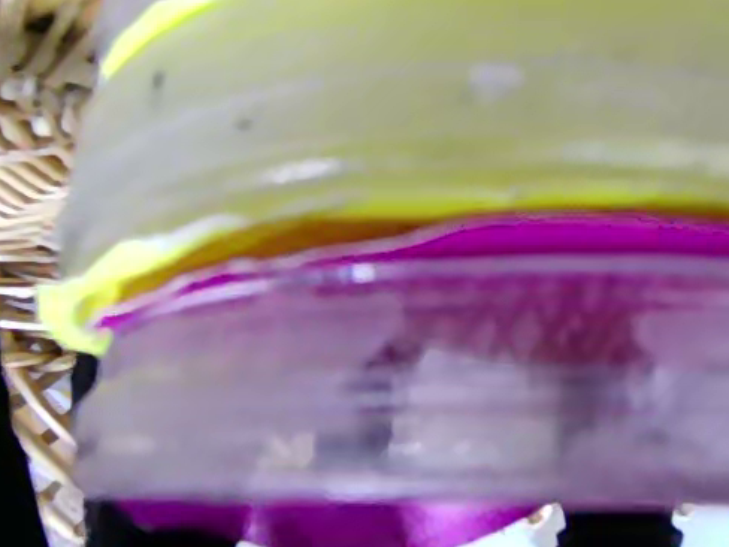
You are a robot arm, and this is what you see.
What's the depth to the spot at pixel 717,82 (millimeters)? Number only.
73

What depth would a depth sensor at the camera report for the spot at pixel 371,126 (millimeters)? Number only.
72

How far does the spot at pixel 563,371 lie from the point of view of this shot (millimeters)? Number only.
62

Where along the depth axis is the spot at pixel 429,151, counting from the camera (millimeters)? Number only.
70

At what distance from the camera does the spot at pixel 607,183 appear (millimeters)? Number only.
69

How far from the spot at pixel 371,126 is the spot at pixel 607,183 (millimeters)? Number only.
21

